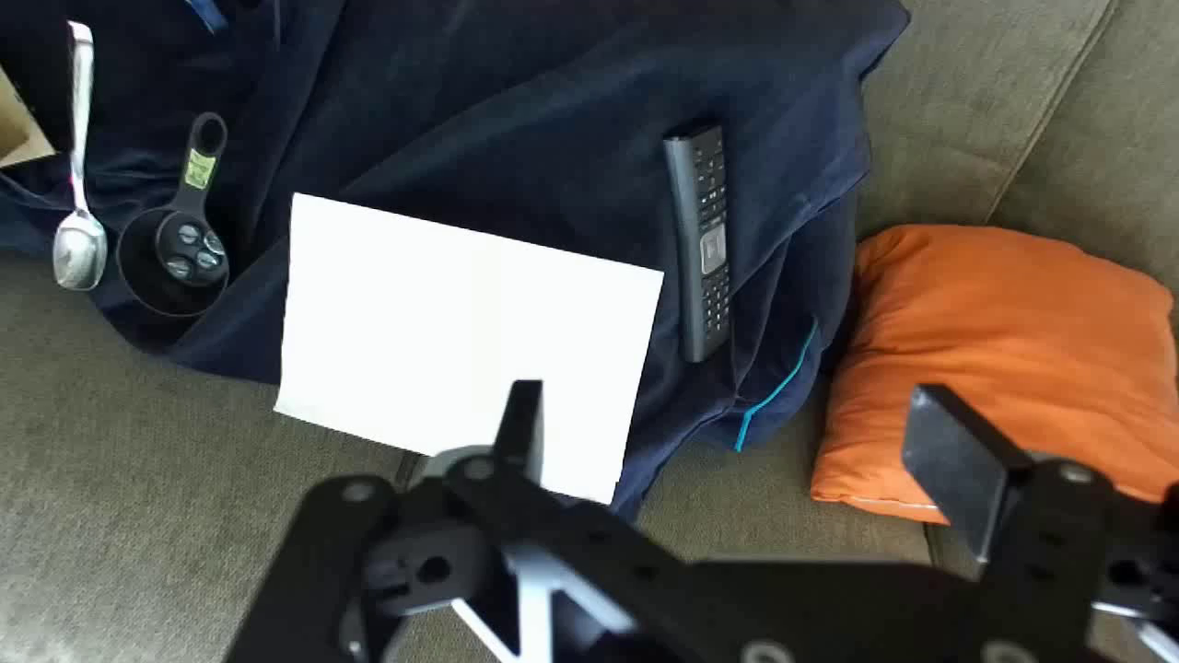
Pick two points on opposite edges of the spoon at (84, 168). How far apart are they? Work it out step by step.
Actual size: about 19.9 cm
Opposite edges: (77, 291), (93, 43)
Size in pixels = sqrt((93 - 77)^2 + (291 - 43)^2) = 249 px
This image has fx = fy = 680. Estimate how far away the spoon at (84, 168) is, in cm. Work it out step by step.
Depth = focal length * actual size / size in pixels = 680 * 19.9 / 249 = 54.3 cm
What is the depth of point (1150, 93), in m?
0.699
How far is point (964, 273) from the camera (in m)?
0.698
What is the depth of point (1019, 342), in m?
0.648
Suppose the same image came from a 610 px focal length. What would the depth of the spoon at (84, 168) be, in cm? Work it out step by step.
Depth = focal length * actual size / size in pixels = 610 * 19.9 / 249 = 48.8 cm
